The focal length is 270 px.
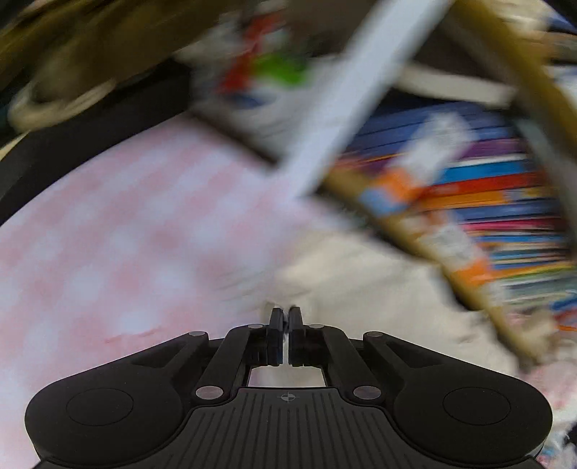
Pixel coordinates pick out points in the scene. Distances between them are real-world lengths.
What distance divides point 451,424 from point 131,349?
0.161m

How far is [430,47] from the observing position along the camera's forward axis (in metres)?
0.212

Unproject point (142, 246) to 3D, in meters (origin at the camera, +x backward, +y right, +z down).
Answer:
(-0.175, -0.105, -0.001)

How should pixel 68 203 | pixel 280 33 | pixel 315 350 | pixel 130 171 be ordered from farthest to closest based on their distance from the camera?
pixel 280 33 → pixel 130 171 → pixel 68 203 → pixel 315 350

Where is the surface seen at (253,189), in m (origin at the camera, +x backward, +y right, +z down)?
(-0.260, -0.034, -0.058)

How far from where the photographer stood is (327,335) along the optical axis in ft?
0.313

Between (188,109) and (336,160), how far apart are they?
0.668 ft

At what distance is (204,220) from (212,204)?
0.021m

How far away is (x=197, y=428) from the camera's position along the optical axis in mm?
46

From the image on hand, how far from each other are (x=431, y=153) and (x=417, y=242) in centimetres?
11.7

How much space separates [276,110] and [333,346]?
346mm

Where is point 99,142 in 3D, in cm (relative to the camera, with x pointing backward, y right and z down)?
(-20.2, -18.5, -10.4)

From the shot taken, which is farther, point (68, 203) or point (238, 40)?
point (238, 40)

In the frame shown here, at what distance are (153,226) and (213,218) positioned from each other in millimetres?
52

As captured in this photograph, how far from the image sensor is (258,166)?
0.285 meters

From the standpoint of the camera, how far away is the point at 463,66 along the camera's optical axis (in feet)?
0.691

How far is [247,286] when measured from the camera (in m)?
0.197

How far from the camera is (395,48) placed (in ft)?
0.659

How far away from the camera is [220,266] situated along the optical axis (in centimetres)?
19.7

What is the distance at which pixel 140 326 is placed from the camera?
14.5 cm

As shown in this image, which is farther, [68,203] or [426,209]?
[426,209]

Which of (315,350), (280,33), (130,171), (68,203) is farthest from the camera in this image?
(280,33)
